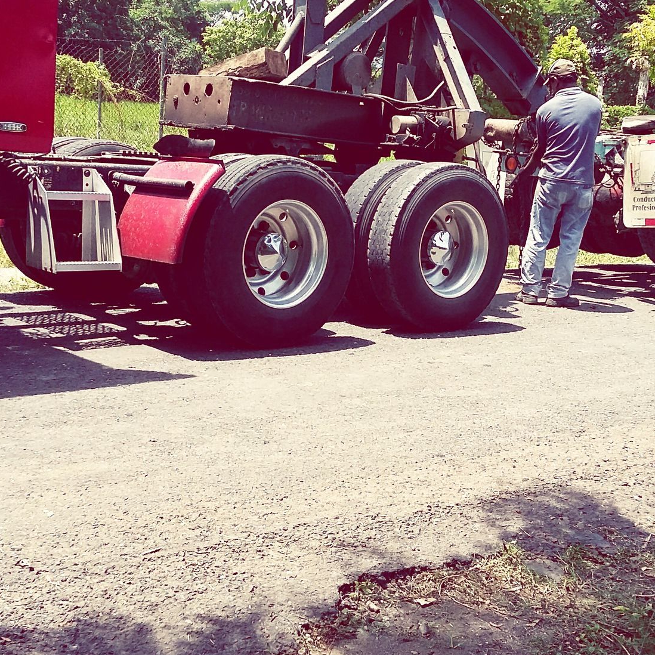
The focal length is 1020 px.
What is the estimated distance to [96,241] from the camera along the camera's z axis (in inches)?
236

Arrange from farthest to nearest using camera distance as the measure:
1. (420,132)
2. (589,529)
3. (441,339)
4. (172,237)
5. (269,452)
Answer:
(420,132), (441,339), (172,237), (269,452), (589,529)

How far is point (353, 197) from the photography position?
724cm

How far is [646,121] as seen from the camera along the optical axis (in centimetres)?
1042

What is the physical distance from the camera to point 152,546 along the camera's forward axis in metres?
3.13

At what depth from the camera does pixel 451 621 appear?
279 cm

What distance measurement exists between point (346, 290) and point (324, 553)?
4122mm

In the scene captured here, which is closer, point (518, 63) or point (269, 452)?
point (269, 452)

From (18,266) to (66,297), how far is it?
42 cm

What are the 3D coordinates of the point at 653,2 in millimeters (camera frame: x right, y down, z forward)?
(13461, -13436, 42228)

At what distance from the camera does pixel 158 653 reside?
2540 mm

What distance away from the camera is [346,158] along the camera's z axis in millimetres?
8414

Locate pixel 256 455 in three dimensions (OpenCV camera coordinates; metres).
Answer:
(-0.28, 0.51, 4.06)

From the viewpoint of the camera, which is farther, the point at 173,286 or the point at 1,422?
the point at 173,286

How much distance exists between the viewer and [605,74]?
43623mm

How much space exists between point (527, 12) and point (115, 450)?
13716 millimetres

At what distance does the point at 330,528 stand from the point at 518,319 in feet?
15.8

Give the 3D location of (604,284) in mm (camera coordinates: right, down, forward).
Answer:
(2801, -431, 10323)

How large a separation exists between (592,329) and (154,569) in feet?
17.1

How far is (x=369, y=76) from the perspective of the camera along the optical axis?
26.8ft

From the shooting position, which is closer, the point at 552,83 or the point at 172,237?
the point at 172,237

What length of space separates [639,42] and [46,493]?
113 feet

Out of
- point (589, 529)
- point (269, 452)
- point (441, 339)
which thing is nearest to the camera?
point (589, 529)
